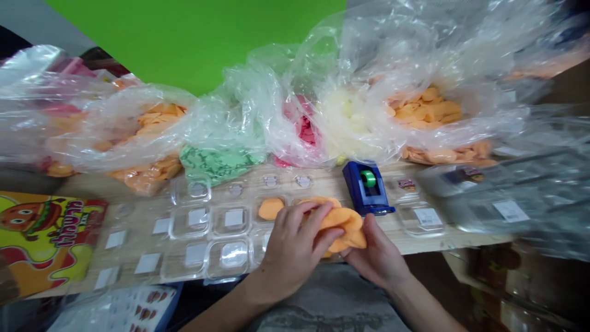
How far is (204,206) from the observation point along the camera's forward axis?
1.089 ft

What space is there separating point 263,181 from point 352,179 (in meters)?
0.221

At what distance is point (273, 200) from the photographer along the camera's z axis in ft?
1.124

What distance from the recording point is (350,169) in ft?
1.051

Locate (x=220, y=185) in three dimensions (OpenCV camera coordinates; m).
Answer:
(-0.199, 0.071, 0.372)

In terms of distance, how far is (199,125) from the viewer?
341 millimetres

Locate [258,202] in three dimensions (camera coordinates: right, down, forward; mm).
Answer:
(-95, 120, 347)

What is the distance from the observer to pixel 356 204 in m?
0.319

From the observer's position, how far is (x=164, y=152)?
356mm

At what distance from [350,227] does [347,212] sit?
0.024 metres

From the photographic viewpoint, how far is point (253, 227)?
29.9cm

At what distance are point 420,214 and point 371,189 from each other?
0.115 meters

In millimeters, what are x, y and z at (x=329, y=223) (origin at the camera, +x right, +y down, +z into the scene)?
(41, 102, 190)

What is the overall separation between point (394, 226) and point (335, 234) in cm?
20.7

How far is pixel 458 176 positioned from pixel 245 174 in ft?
1.530

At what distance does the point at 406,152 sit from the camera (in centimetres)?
36.7

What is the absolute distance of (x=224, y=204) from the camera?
0.335m

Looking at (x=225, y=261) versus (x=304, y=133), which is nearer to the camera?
(x=225, y=261)

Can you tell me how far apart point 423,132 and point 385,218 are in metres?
0.254
